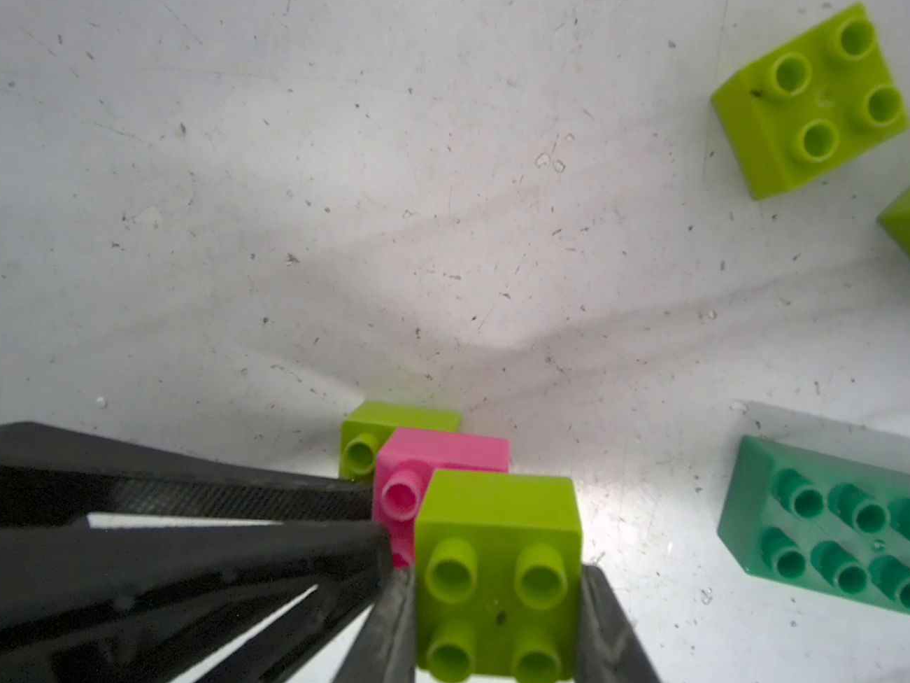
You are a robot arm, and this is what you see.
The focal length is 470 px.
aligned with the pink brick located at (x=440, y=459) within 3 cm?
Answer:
Yes.
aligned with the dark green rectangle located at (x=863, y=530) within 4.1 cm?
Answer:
No.
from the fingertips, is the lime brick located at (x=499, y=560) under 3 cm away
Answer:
Yes.
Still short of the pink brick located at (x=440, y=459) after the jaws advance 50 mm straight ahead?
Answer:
No.
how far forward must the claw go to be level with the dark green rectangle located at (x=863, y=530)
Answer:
The dark green rectangle located at (x=863, y=530) is 2.4 cm ahead.
